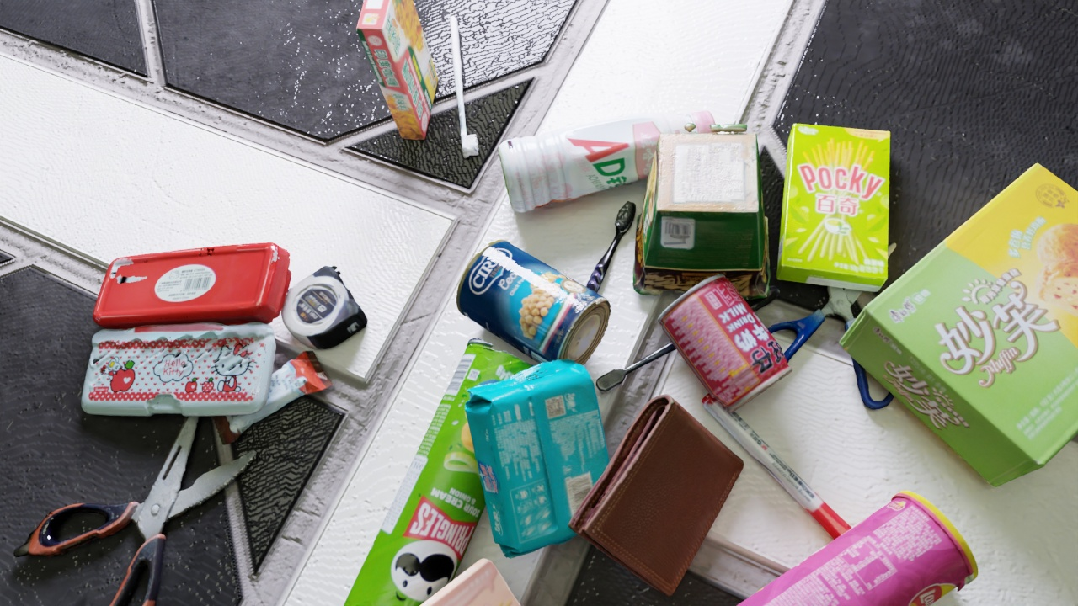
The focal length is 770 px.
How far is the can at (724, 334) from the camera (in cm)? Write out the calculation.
Edges: (687, 290), (760, 392)
True size across the line of sight ~ 9.9 cm
Apparent size = sqrt((760 - 687)**2 + (392 - 290)**2) = 125 px
Depth = focal length * true size / apparent size = 770 * 9.9 / 125 = 61.0 cm
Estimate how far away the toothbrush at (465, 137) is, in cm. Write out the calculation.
Edges: (456, 16), (470, 157)
True size across the line of sight ~ 14.6 cm
Apparent size = sqrt((470 - 456)**2 + (157 - 16)**2) = 142 px
Depth = focal length * true size / apparent size = 770 * 14.6 / 142 = 79.2 cm
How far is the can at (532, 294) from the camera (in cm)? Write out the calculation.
Edges: (467, 266), (599, 343)
True size across the line of sight ~ 12.8 cm
Apparent size = sqrt((599 - 467)**2 + (343 - 266)**2) = 153 px
Depth = focal length * true size / apparent size = 770 * 12.8 / 153 = 64.4 cm
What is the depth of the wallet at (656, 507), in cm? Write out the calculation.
Edges: (704, 427), (618, 562)
True size across the line of sight ~ 12.0 cm
Apparent size = sqrt((704 - 618)**2 + (562 - 427)**2) = 160 px
Depth = focal length * true size / apparent size = 770 * 12.0 / 160 = 57.8 cm
